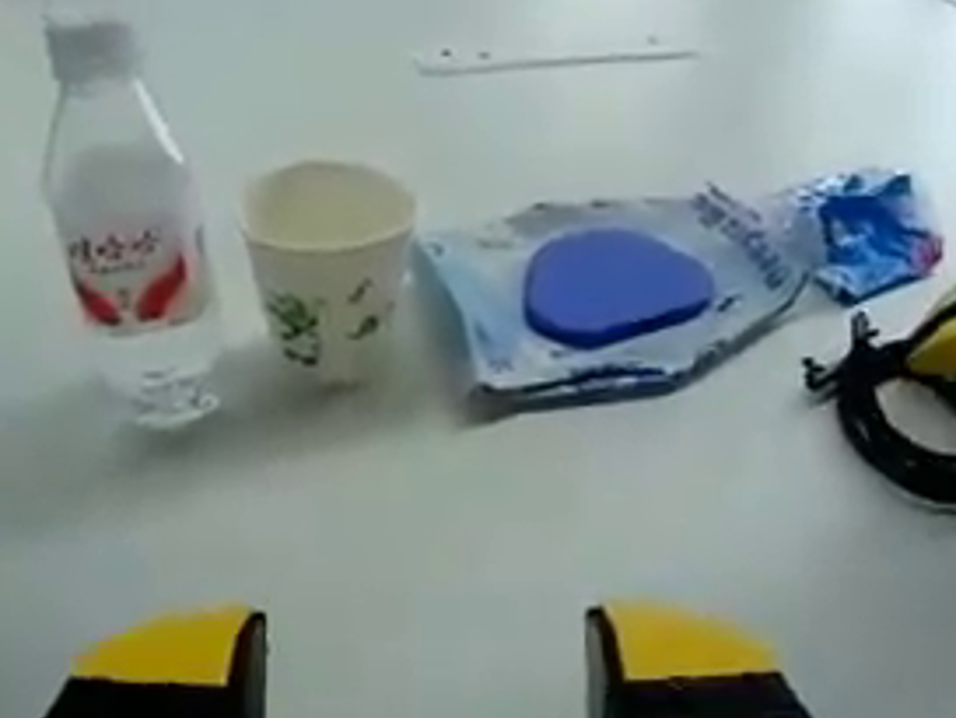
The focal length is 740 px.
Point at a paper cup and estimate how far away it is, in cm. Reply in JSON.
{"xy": [323, 225], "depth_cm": 32.0}
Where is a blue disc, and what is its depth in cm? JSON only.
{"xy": [604, 281], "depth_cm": 37.1}
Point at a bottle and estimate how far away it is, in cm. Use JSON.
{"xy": [120, 190], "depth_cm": 22.8}
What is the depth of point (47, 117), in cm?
52.8
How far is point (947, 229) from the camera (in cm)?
45.9
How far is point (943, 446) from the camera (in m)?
0.300
